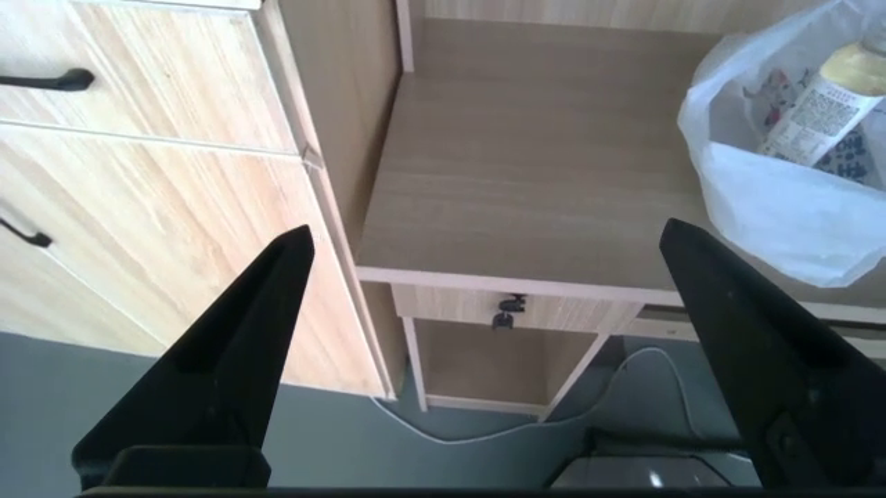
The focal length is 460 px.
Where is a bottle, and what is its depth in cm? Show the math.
Location: (845, 91)
Endpoints: (814, 77), (859, 121)
Size in the image = sqrt((859 - 814)^2 + (121 - 77)^2) = 63 px
Physical size ≈ 6.3 cm
Depth = focal length * physical size / size in the image = 460 * 6.3 / 63 = 46.0 cm
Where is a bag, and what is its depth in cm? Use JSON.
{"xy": [795, 213], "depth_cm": 41.5}
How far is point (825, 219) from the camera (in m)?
0.414
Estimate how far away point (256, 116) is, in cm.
37.2
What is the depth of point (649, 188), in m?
0.533
